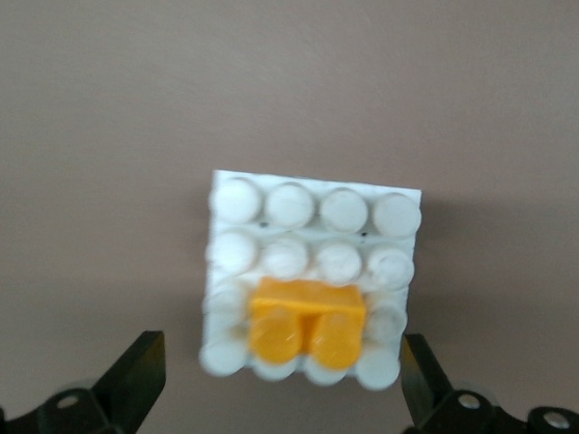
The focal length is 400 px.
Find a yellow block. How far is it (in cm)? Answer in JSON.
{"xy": [307, 322], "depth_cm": 21.9}
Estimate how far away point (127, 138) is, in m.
0.251
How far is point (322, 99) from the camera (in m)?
0.247
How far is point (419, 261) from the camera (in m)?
0.259
